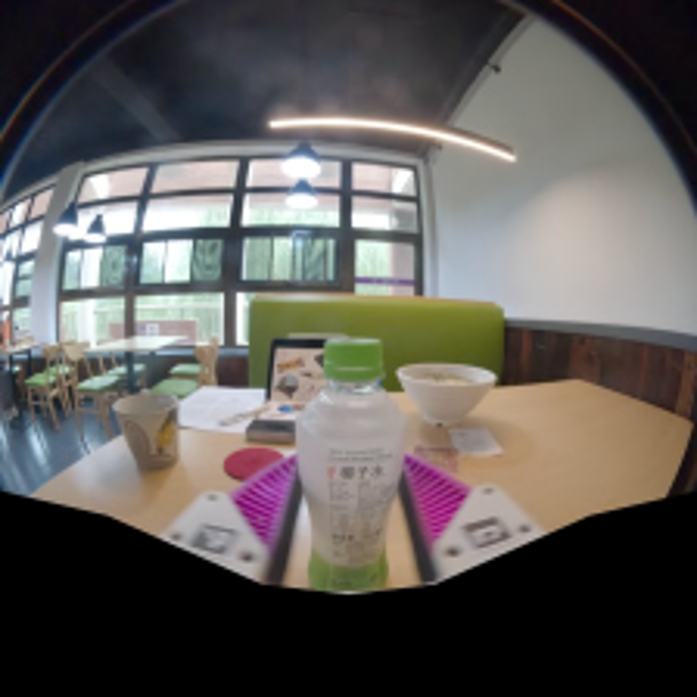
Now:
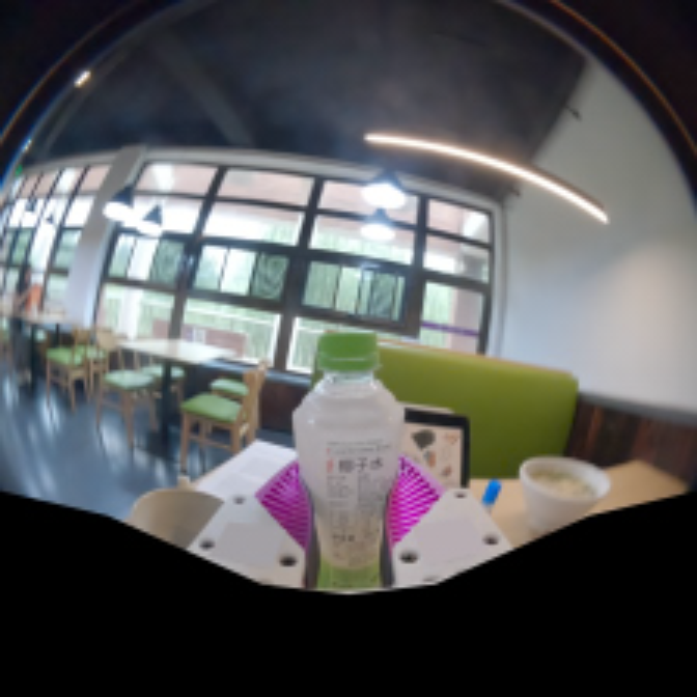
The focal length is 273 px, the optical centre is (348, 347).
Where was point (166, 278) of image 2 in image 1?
[114, 281]
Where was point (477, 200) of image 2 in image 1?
[400, 158]
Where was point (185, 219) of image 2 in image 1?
[124, 221]
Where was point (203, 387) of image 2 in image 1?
[164, 374]
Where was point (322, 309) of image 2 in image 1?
[260, 281]
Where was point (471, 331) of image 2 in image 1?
[406, 280]
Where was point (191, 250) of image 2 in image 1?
[133, 250]
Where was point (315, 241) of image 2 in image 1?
[248, 218]
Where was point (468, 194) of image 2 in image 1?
[390, 153]
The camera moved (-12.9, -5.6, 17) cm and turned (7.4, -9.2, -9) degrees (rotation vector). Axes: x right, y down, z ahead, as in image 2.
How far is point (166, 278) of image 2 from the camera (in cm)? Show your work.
Same point in image 1: (114, 281)
Lens distortion: too large to triangulate
Depth ~ 274.0 cm
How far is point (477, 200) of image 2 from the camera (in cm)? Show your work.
Same point in image 1: (400, 158)
Lens distortion: too large to triangulate
Depth ~ 275.5 cm
